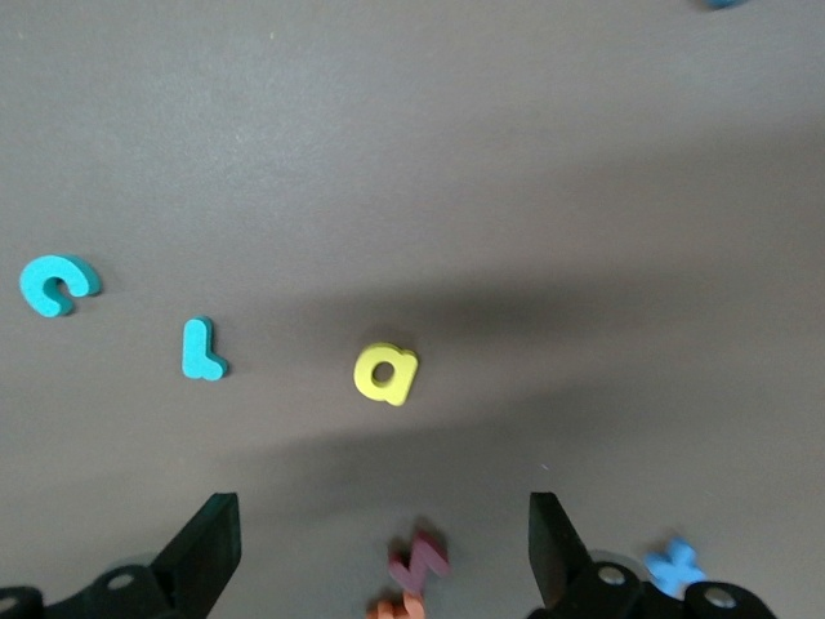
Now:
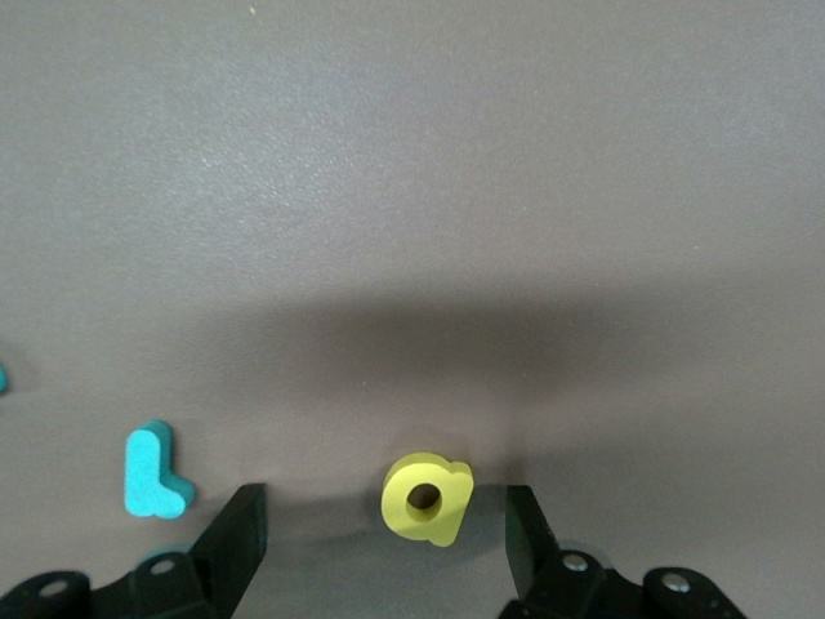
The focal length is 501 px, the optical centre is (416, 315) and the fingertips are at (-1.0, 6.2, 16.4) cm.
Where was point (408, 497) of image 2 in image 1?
[373, 371]
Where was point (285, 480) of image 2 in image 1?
[289, 360]
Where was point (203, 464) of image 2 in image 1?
[234, 347]
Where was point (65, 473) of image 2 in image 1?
[141, 349]
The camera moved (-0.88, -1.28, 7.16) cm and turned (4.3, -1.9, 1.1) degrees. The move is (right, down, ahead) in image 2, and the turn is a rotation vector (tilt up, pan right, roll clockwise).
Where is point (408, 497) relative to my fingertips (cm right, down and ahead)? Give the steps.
Match in image 1: (373, 371)
Lens distortion: small
With the camera's turn undone = (373, 371) rotated by (-4.3, 1.9, -1.1) degrees = (391, 410)
Parallax in y = 410 − 497 = -87 px
Pixels from centre = 410 − 315 = 95 px
Depth = (focal length × move down − pixels from centre × move ahead) ÷ parallax = (501 × (-1.28) − 95 × 7.16) ÷ (-87) = (-641.28 − 680.2) ÷ (-87) = -1321.48 ÷ (-87) = 15.2 cm
Right of the camera = (x − centre x) × depth ÷ focal length = (408 − 416) × 15.2 ÷ 501 = -0.2 cm
Down from the camera = (y − centre y) × depth ÷ focal length = (497 − 315) × 15.2 ÷ 501 = 5.5 cm
Offset = (right, down, depth) − fingertips = (-0.2, 5.5, 15.2) − (-1.0, 6.2, 16.4) = (0.8, -0.7, -1.2) cm
Between the fingers? yes
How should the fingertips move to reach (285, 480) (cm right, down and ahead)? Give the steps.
Match in image 1: (289, 360)
Lens distortion: small
With the camera's turn undone = (289, 360) rotated by (-4.3, 1.9, -1.1) degrees = (307, 400)
Parallax in y = 400 − 480 = -80 px
Pixels from centre = 400 − 315 = 85 px
Depth = (focal length × move down − pixels from centre × move ahead) ÷ parallax = (501 × (-1.28) − 85 × 7.16) ÷ (-80) = (-641.28 − 608.6) ÷ (-80) = -1249.88 ÷ (-80) = 15.6 cm
Right of the camera = (x − centre x) × depth ÷ focal length = (285 − 416) × 15.6 ÷ 501 = -4.1 cm
Down from the camera = (y − centre y) × depth ÷ focal length = (480 − 315) × 15.6 ÷ 501 = 5.1 cm
Offset = (right, down, depth) − fingertips = (-4.1, 5.1, 15.6) − (-1.0, 6.2, 16.4) = (-3.1, -1.1, -0.8) cm
Between the fingers? maybe
